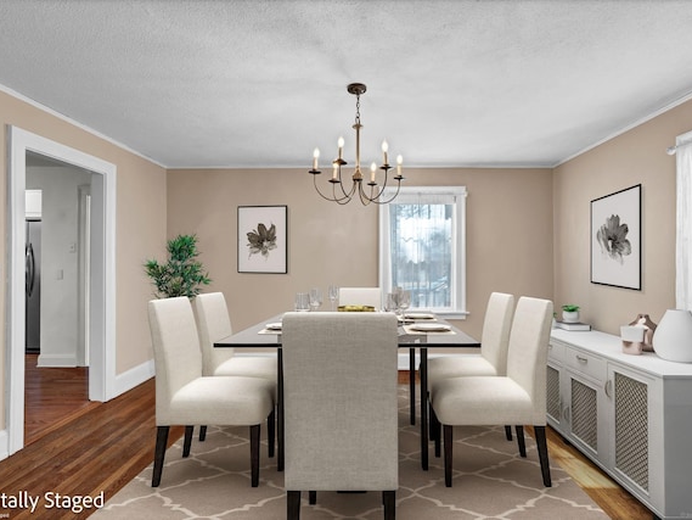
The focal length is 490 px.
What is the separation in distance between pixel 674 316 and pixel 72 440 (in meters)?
3.90

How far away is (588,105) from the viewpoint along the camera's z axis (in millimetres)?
3410

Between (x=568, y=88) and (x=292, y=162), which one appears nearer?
(x=568, y=88)

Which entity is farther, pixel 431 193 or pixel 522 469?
pixel 431 193

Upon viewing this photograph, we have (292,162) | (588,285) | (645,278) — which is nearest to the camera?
(645,278)

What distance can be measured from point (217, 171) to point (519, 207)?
3480mm

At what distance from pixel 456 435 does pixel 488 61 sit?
2491 millimetres

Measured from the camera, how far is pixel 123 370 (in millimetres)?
4732

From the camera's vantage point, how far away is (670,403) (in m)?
2.33

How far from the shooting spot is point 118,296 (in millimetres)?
4650

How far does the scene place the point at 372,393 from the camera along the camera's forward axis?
206 cm

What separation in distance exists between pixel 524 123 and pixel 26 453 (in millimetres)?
4227

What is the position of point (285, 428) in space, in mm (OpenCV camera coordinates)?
(-259, 716, 2111)

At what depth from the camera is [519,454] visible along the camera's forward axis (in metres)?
3.13

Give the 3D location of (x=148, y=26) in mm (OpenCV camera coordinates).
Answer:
(-917, -1088, 2316)

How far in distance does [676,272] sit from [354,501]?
2.41 metres

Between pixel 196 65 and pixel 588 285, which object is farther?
pixel 588 285

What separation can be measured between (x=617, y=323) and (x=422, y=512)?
2497 mm

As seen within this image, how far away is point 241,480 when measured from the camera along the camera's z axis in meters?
2.79

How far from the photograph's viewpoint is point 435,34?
2.37 metres

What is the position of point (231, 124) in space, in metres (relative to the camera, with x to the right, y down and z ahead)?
(-0.92, -1.08, 3.98)

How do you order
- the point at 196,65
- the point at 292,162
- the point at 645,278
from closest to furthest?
1. the point at 196,65
2. the point at 645,278
3. the point at 292,162

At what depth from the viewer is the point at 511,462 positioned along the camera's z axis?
3.03 meters
